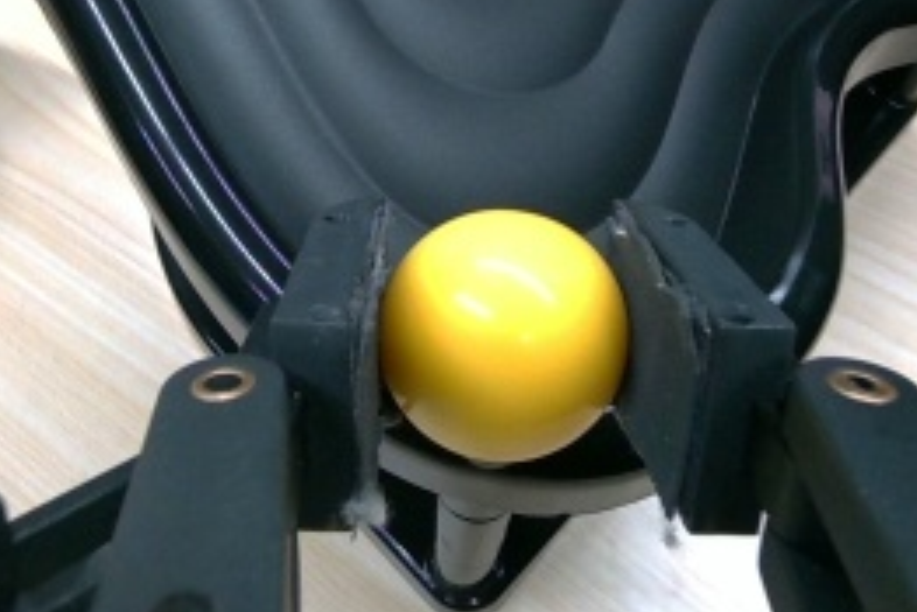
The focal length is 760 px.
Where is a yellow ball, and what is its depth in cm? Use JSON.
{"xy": [502, 347], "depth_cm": 8.6}
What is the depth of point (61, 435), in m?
0.23
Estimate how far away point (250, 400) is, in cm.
6.8
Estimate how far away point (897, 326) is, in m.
0.25
